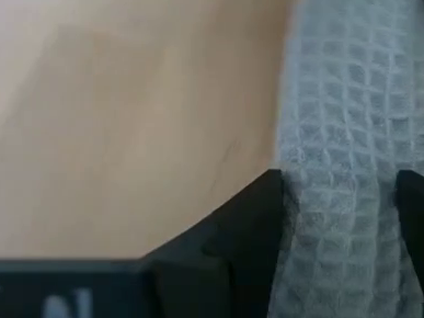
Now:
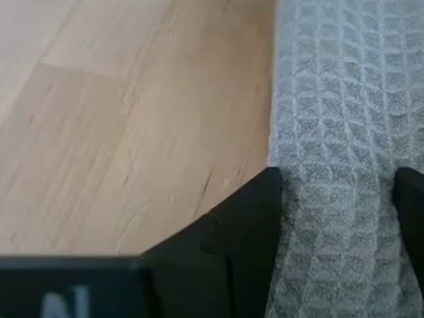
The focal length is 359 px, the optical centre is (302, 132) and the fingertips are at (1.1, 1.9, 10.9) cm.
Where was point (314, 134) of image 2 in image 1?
[316, 139]
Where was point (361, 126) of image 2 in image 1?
[362, 132]
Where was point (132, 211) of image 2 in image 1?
[143, 204]
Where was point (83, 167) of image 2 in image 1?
[95, 160]
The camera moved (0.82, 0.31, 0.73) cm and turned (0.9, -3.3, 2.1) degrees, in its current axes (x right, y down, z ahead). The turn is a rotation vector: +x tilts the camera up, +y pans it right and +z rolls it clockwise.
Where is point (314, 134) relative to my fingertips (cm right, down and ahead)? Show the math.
Match in image 1: (316, 139)
Lens distortion: small
With the camera's turn undone = (316, 139) rotated by (-0.9, 3.3, -2.1) degrees = (337, 144)
Parallax in x = 337 - 314 = 23 px
Pixels from centre = 337 - 302 = 35 px
Depth = (focal length * move right - pixels from centre * move ahead) / parallax = (359 * 0.82 - 35 * 0.73) / 23 = (294.38 - 25.55) / 23 = 268.83 / 23 = 11.7 cm
Right of the camera = (x - centre x) * depth / focal length = (314 - 302) * 11.7 / 359 = 0.4 cm
Down from the camera = (y - centre y) * depth / focal length = (134 - 132) * 11.7 / 359 = 0.1 cm
Offset = (right, down, depth) - fingertips = (0.4, 0.1, 11.7) - (1.1, 1.9, 10.9) = (-0.7, -1.8, 0.8) cm
Between the fingers? maybe
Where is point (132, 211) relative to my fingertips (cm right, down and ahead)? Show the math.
Match in image 1: (143, 204)
Lens distortion: small
With the camera's turn undone = (143, 204) rotated by (-0.9, 3.3, -2.1) degrees = (169, 213)
Parallax in x = 169 - 132 = 37 px
Pixels from centre = 169 - 302 = -133 px
Depth = (focal length * move right - pixels from centre * move ahead) / parallax = (359 * 0.82 - (-133) * 0.73) / 37 = (294.38 - (-97.09)) / 37 = 391.47 / 37 = 10.6 cm
Right of the camera = (x - centre x) * depth / focal length = (132 - 302) * 10.6 / 359 = -5.0 cm
Down from the camera = (y - centre y) * depth / focal length = (211 - 132) * 10.6 / 359 = 2.3 cm
Offset = (right, down, depth) - fingertips = (-5.0, 2.3, 10.6) - (1.1, 1.9, 10.9) = (-6.1, 0.4, -0.3) cm
Between the fingers? no
